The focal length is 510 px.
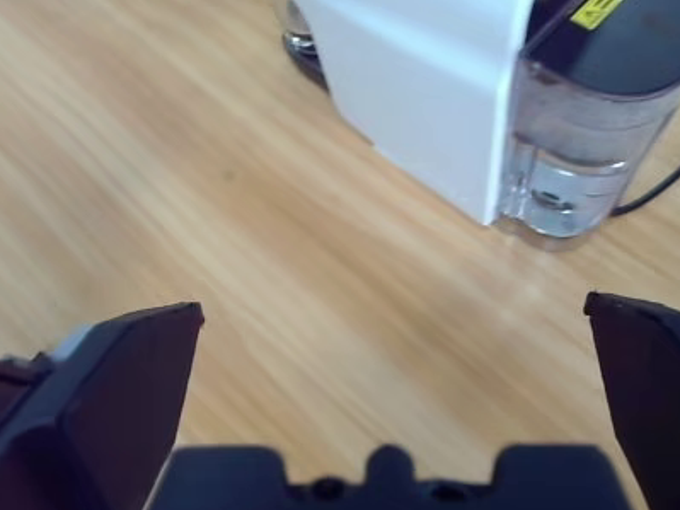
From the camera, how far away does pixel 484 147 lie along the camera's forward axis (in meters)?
0.316

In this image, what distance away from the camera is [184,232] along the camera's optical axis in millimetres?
455

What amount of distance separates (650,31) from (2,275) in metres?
0.514

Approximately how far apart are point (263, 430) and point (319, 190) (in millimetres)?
203

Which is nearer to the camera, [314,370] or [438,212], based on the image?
[314,370]

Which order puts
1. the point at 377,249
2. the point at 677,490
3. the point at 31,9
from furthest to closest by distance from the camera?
the point at 31,9 → the point at 377,249 → the point at 677,490

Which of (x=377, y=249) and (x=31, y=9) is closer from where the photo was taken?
(x=377, y=249)

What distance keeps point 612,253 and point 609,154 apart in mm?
126

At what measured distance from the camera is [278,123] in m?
0.485

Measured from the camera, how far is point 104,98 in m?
0.543

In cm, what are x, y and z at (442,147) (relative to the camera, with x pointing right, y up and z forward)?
(7.1, 7.3, 35.8)

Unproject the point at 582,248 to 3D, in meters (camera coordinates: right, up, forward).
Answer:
(0.183, 0.006, 0.373)

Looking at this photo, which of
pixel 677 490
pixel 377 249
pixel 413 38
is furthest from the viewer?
pixel 377 249

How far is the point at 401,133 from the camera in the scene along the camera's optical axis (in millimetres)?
393

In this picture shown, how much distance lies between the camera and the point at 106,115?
0.533m

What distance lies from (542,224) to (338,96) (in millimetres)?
199

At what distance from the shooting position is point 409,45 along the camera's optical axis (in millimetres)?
308

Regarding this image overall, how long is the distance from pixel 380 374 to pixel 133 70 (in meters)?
0.397

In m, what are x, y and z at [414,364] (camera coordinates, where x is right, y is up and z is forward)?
(0.054, -0.079, 0.361)

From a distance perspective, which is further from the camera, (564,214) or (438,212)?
(438,212)

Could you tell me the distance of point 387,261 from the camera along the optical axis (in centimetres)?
40.3

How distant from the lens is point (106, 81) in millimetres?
552

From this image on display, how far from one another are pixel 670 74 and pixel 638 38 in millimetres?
24
